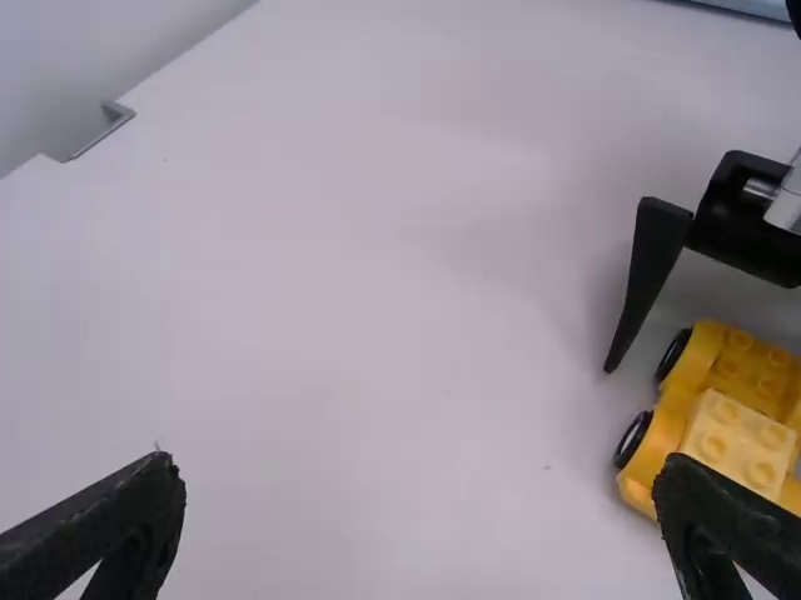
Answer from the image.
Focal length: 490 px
**Question:** Identify whether the car near (x=676, y=439) is left or right of the gripper in the image.
**Answer:** right

**Question:** Depth of the car near (x=676, y=439) from the viewer, in cm? Digits only.
**Answer:** 17.8

